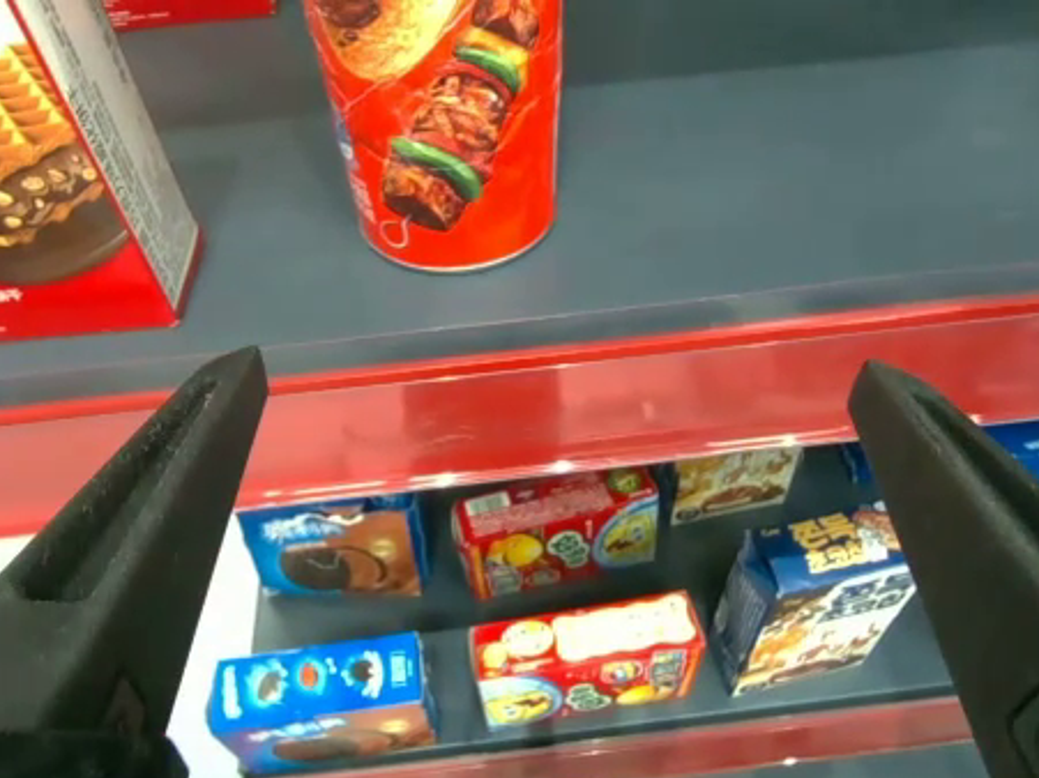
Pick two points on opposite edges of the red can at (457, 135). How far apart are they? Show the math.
Actual size ≈ 6.1 cm
Opposite edges: (337, 135), (556, 135)
Apparent size = 556 - 337 = 219 px
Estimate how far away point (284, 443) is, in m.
0.22
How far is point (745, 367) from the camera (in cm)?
21.5
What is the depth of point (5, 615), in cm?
7.6
